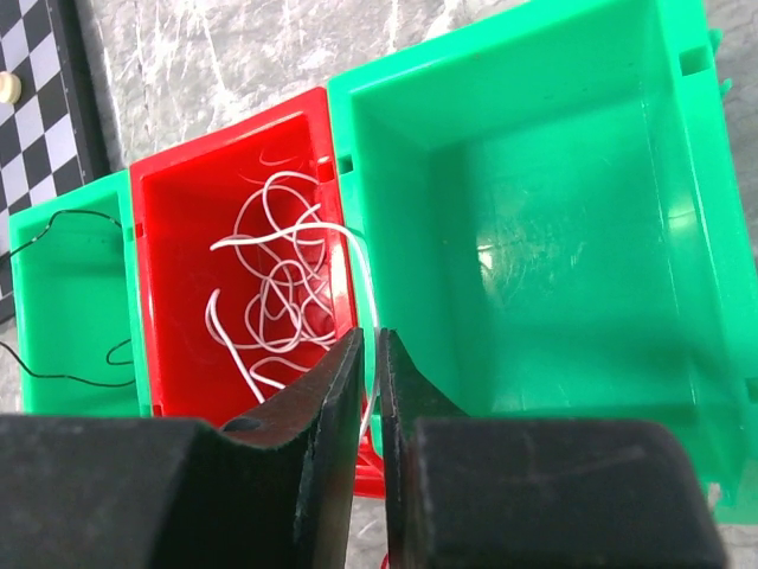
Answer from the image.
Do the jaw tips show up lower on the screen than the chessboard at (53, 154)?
Yes
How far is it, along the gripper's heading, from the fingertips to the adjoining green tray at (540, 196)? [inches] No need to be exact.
3
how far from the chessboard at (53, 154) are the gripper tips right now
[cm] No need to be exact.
36
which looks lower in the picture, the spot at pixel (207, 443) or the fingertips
The spot at pixel (207, 443)
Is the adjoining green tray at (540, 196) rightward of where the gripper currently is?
Yes
